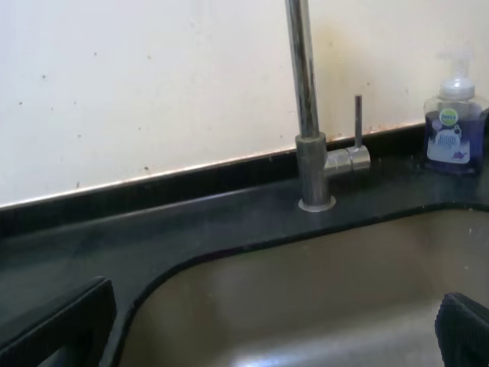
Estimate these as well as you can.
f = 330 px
From the camera's point of view, which way should the gripper move to reach the blue soap bottle near x=456, y=128, left or right? Answer: right
An arrow in the image starts at the blue soap bottle near x=456, y=128 and ends at the faucet near x=302, y=102. Ignoring vertical movement, which way does it point, left or right? Answer: left
